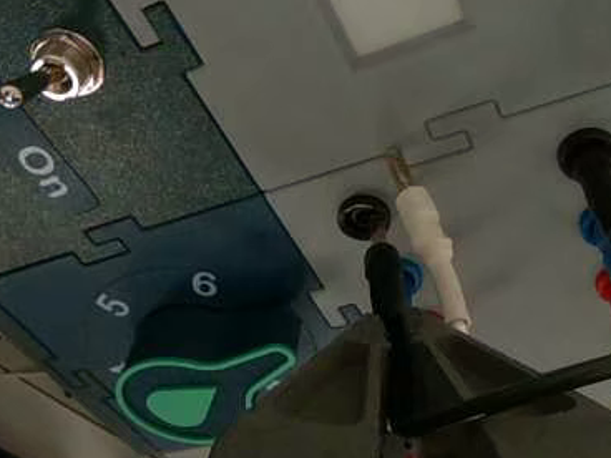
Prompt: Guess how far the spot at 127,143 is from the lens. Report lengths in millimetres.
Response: 174

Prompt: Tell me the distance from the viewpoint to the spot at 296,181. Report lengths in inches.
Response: 6.9

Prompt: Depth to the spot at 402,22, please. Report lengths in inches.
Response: 5.7

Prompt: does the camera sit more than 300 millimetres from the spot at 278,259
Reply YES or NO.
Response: NO

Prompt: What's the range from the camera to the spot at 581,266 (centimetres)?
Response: 18.2

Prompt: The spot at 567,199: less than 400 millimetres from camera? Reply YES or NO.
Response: YES

